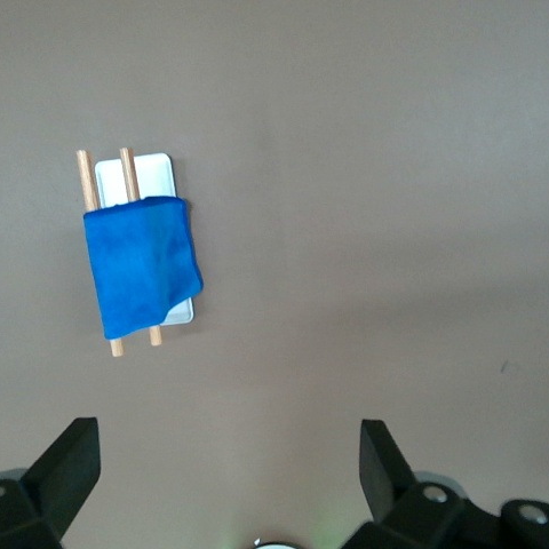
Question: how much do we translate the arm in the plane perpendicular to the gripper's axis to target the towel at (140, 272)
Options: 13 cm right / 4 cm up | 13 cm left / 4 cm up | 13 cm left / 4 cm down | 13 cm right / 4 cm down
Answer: 13 cm left / 4 cm up

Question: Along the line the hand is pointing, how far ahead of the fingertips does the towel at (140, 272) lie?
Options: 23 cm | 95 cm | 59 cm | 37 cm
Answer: 37 cm

